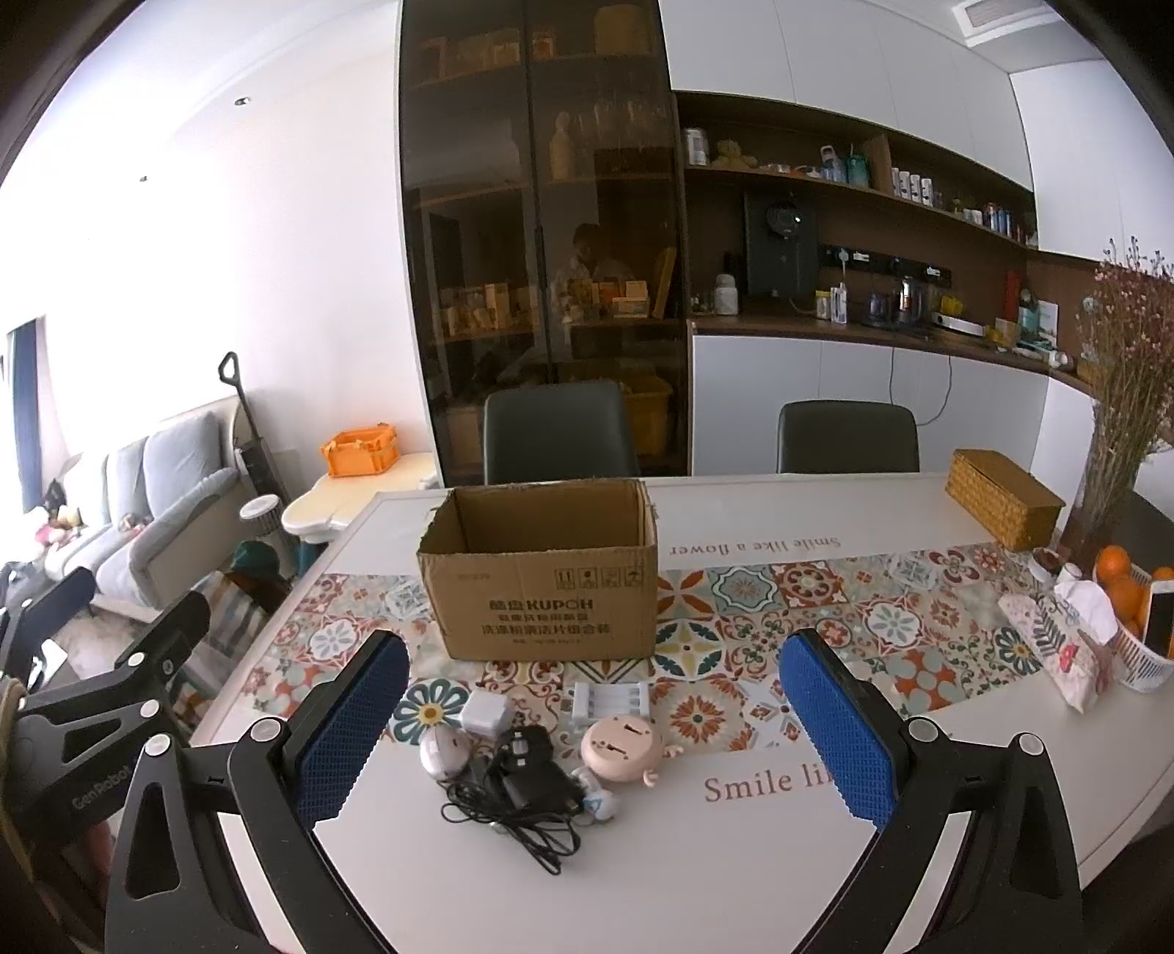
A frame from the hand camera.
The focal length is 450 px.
Pick the bigger one in real life: the open cardboard box seen at column 544, row 580 or the white charger cube seen at column 486, row 712.
The open cardboard box
In the photo, compared with the open cardboard box seen at column 544, row 580, is the grey mouse seen at column 445, row 753 down or up?
Down
